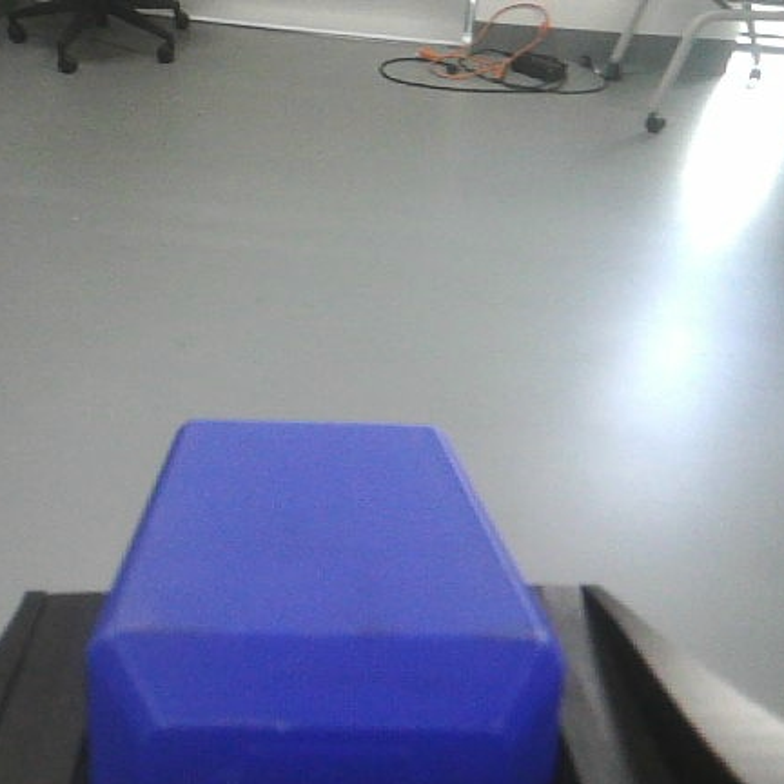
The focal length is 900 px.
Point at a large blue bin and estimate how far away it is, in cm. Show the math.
Location: (327, 666)
Opposite edges: (89, 646), (556, 646)
Size in pixels = 556 − 89 = 467 px
Real size ≈ 4.2 cm
Distance = focal length × real size ÷ size in pixels = 900 × 4.2 ÷ 467 = 8.1 cm
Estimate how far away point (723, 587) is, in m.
1.380
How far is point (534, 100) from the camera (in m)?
2.864
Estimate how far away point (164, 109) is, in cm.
273.9
